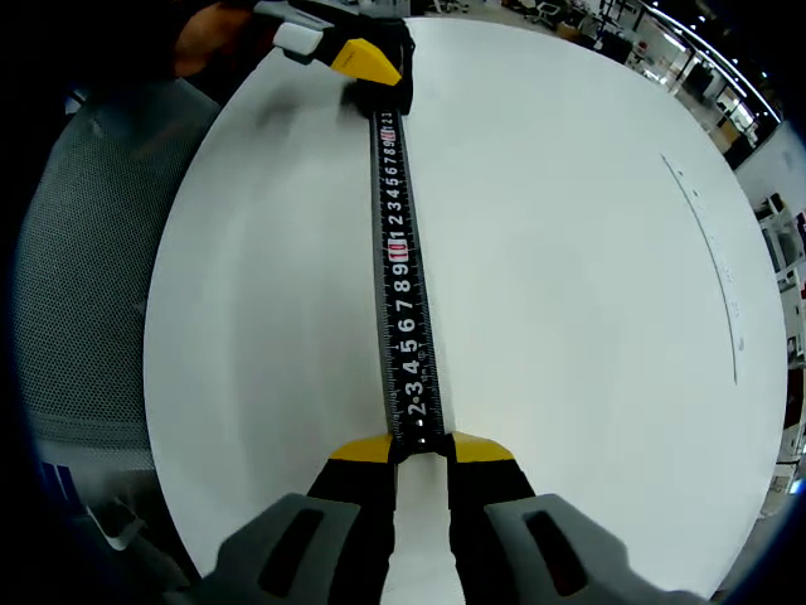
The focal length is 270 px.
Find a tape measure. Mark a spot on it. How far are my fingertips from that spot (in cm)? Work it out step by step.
Where the fingertips would meet: at (421, 432), depth ≈ 12.5 cm
Tape measure: at (404, 320), depth ≈ 12.7 cm
Forward = object depth − fingertip depth = 12.7 − 12.5 = 0.2 cm
Right of the fingertips ≈ -0.8 cm
Down from the fingertips ≈ -5.7 cm
Total distance = √(forward² + right² + down²) = √(0.2² + (-0.8)² + (-5.7)²) = 5.8 cm
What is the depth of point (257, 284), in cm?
14.9
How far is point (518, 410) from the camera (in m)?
0.130
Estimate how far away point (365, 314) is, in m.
0.143
